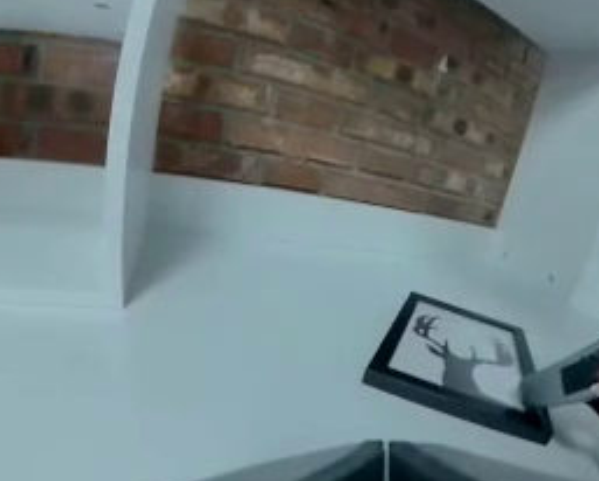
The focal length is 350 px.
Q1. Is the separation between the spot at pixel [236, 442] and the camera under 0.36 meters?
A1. yes

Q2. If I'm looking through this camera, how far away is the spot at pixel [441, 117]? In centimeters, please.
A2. About 68.2 centimeters from the camera.

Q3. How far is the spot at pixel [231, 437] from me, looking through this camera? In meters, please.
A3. Depth: 0.190 meters.

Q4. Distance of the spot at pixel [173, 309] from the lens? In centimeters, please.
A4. 31.6 centimeters.

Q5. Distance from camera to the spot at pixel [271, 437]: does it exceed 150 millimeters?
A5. yes

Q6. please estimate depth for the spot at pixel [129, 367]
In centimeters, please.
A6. It's about 23.2 centimeters away.

